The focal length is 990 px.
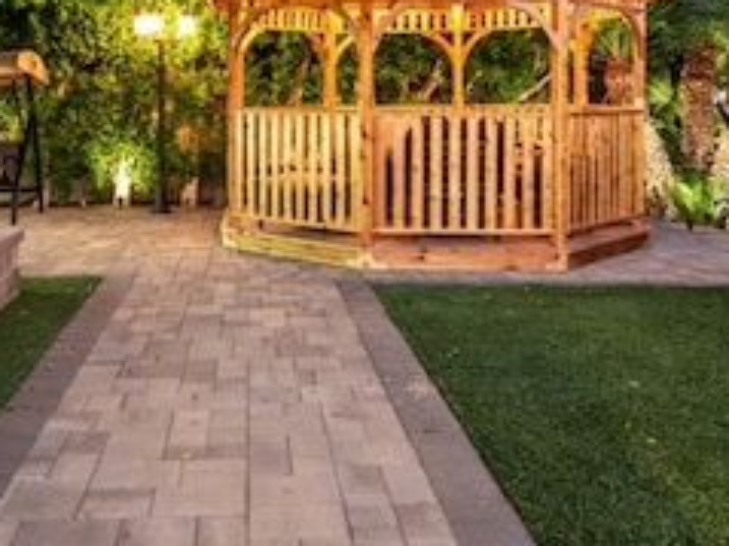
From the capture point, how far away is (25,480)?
358 cm

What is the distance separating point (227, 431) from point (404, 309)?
2775mm

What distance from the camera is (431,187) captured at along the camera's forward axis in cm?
860

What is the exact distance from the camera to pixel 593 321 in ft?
21.1

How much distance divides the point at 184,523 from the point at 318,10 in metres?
6.38

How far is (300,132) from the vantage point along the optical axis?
8983mm

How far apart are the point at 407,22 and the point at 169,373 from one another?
6700 millimetres

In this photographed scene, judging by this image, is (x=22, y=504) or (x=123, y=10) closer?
(x=22, y=504)

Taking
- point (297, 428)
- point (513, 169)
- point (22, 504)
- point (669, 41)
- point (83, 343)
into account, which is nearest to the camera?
point (22, 504)

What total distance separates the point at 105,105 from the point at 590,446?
9891mm

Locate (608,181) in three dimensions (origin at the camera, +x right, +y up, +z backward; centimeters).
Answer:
(225, 88, -943)

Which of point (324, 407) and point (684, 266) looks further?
point (684, 266)

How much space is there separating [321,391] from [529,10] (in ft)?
16.2

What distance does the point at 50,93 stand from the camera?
12.4 meters

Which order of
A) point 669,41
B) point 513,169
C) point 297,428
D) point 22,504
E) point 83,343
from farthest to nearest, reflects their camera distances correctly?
point 669,41 → point 513,169 → point 83,343 → point 297,428 → point 22,504

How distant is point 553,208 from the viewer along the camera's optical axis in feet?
28.3

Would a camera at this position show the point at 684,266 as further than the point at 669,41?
No

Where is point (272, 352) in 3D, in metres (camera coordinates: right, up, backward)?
(-0.53, -0.43, -5.62)

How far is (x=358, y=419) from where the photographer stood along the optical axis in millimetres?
4434

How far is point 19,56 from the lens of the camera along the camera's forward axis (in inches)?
358

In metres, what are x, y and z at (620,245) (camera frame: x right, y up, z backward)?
(2.33, 0.28, -9.40)

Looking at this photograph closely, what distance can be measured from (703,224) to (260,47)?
5.71 m

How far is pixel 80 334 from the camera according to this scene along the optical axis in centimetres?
592
